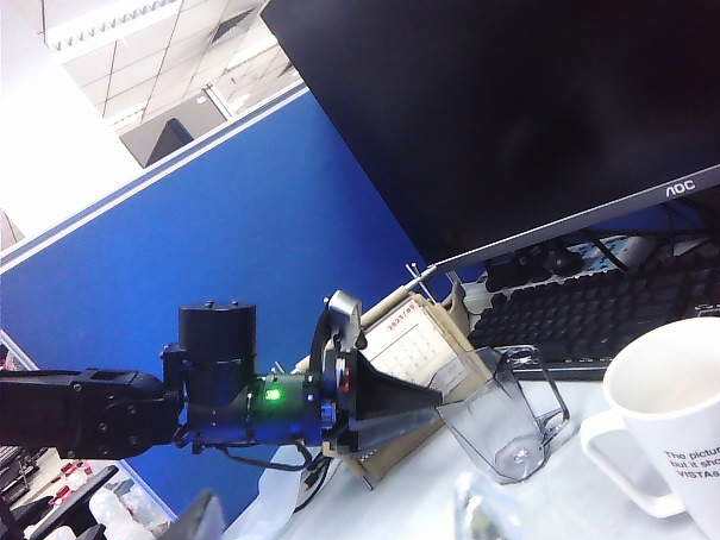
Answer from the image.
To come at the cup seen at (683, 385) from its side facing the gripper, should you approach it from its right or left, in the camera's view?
left
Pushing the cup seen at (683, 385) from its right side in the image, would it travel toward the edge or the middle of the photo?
the middle
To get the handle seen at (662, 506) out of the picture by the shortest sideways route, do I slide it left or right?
right
